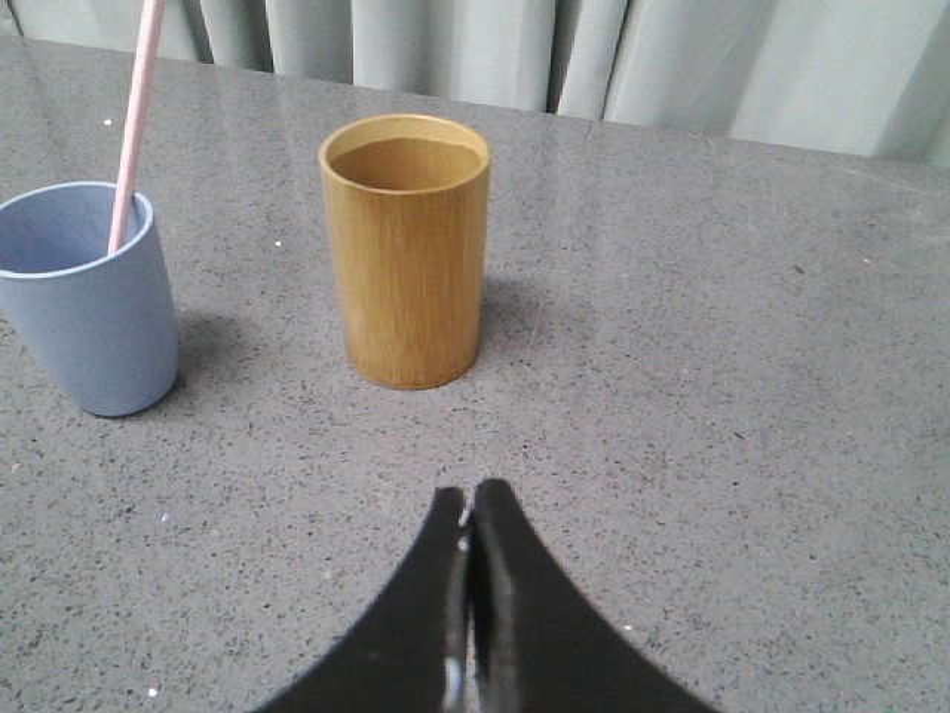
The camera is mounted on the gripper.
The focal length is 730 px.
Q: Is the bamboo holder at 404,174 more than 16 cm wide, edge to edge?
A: no
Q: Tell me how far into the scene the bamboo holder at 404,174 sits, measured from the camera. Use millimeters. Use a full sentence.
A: The bamboo holder at 404,174 has a depth from the camera of 393 mm.
